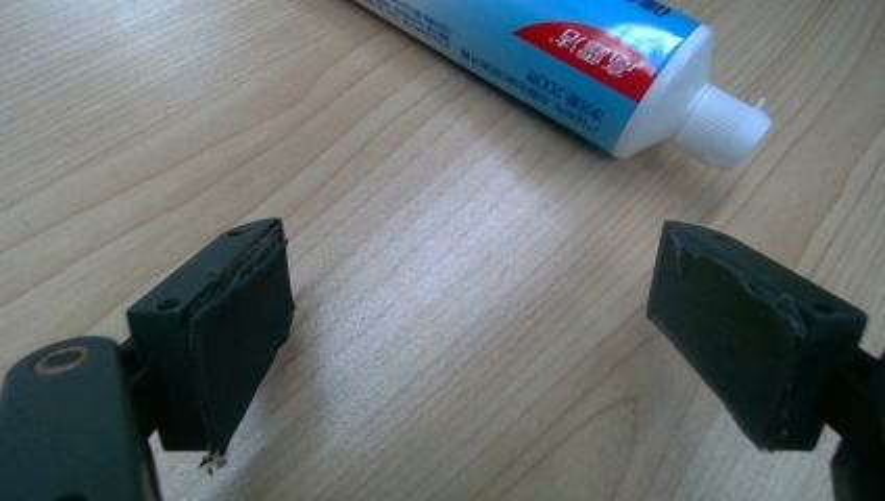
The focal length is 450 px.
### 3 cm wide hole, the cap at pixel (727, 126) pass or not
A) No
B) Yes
B

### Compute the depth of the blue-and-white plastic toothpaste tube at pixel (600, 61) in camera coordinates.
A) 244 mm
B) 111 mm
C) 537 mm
B

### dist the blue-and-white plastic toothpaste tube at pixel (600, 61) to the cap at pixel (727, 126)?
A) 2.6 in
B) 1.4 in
B

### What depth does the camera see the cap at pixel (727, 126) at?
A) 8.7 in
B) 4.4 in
B

